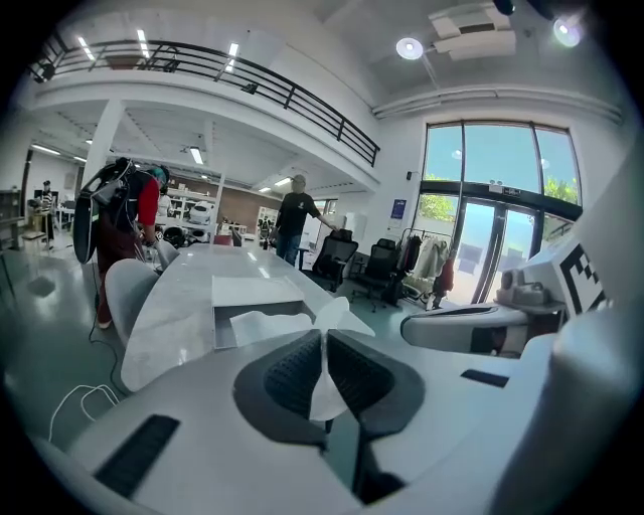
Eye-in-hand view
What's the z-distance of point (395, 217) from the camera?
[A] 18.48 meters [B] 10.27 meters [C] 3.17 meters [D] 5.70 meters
[C]
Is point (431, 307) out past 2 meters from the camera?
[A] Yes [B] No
[A]
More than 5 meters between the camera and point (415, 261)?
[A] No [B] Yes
[A]
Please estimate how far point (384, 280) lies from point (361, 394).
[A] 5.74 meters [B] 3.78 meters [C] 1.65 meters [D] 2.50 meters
[D]
